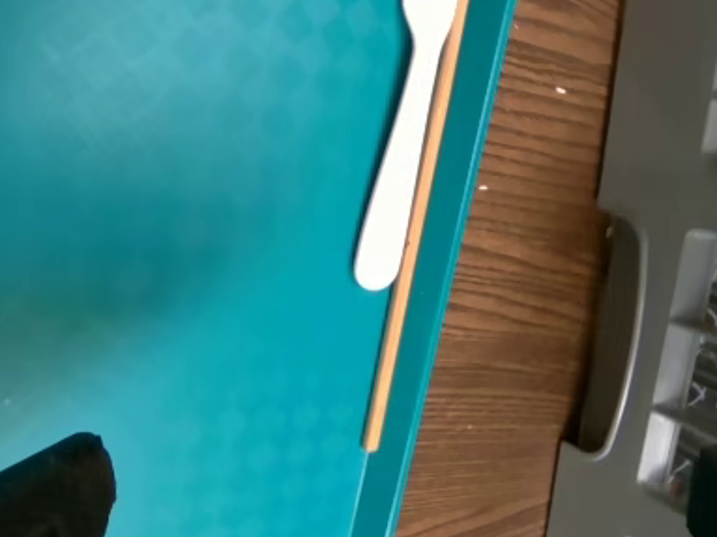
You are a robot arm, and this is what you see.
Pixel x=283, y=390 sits 26.1 centimeters from the camera.
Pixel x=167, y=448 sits 24.3 centimeters from the camera.
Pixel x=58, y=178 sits 19.8 centimeters from the camera.
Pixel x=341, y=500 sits 29.6 centimeters from the camera.
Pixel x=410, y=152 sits 25.0 centimeters from the camera.
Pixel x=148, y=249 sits 21.8 centimeters from the camera.
